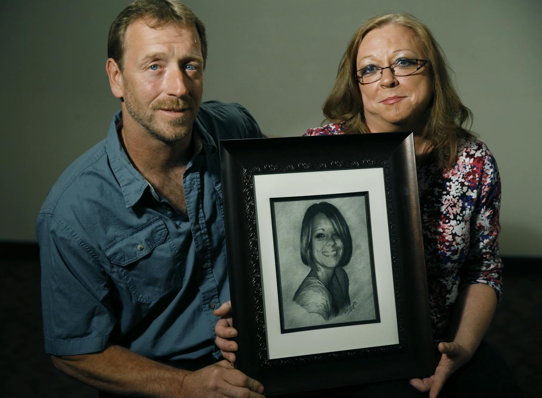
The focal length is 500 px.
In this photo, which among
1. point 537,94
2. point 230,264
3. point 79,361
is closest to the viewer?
point 230,264

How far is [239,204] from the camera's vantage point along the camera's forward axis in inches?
42.8

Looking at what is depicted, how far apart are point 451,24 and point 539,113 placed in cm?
79

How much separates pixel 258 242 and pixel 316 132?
584mm

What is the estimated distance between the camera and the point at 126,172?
1336 millimetres

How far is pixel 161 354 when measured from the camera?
4.60 ft

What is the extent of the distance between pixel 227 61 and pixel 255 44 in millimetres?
204

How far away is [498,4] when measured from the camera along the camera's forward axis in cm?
300

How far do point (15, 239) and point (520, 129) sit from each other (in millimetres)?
3631

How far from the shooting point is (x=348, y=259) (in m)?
1.13

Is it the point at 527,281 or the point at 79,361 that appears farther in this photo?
the point at 527,281

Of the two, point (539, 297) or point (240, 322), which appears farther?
point (539, 297)

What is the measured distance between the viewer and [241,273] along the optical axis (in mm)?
1077

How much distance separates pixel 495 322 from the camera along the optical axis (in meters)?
2.91

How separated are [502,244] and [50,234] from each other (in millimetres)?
2965

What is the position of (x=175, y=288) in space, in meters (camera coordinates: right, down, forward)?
(-0.26, 0.25, 1.38)

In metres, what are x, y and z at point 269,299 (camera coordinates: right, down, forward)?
(0.00, 0.22, 1.09)

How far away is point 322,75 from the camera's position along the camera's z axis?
3.13 m

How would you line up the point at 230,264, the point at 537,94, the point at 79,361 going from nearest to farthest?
the point at 230,264 → the point at 79,361 → the point at 537,94

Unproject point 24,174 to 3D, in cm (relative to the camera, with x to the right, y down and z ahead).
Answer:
(-179, -18, 365)

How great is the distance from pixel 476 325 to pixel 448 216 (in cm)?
30

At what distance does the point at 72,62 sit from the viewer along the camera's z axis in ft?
11.0

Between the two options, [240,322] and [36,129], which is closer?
[240,322]
